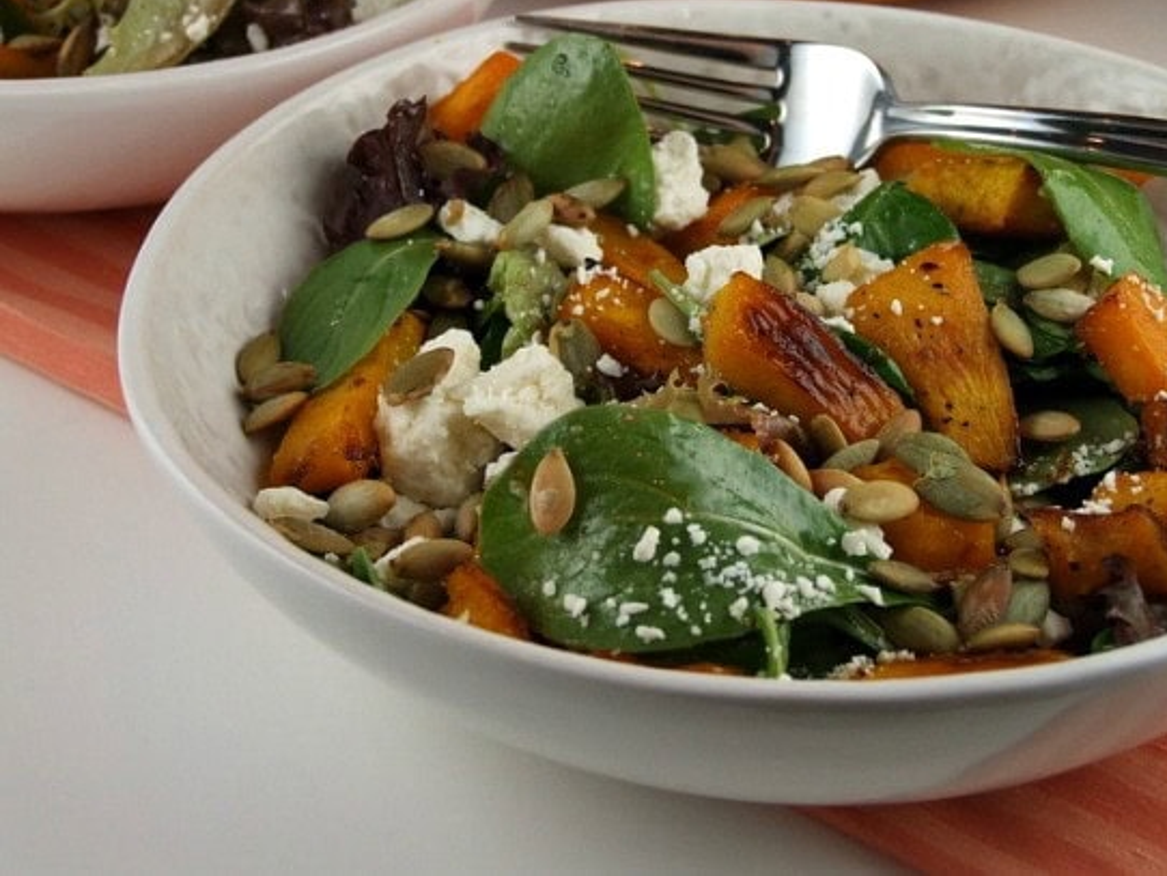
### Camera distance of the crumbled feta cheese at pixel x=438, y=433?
42.7 centimeters

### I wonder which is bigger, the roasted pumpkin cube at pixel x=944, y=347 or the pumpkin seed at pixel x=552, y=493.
the roasted pumpkin cube

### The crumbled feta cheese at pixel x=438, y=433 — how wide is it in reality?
1.8 centimeters

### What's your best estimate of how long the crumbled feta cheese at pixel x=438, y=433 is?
2.6 centimeters

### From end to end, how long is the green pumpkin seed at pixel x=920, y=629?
1.1 centimeters

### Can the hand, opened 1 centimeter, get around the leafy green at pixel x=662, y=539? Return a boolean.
false

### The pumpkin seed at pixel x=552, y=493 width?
0.6 centimeters

